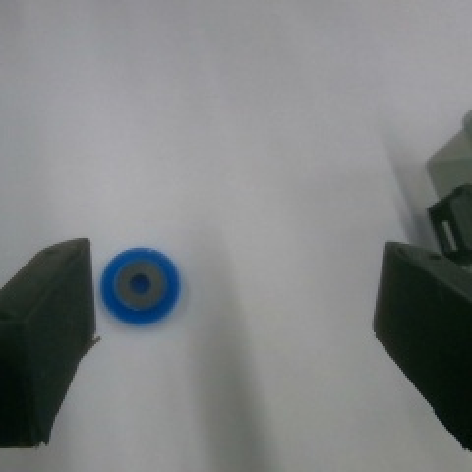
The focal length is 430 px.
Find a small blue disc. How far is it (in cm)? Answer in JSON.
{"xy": [140, 280], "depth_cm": 16.3}
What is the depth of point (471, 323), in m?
0.069
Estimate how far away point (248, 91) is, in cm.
19.9
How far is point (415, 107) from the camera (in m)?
0.205
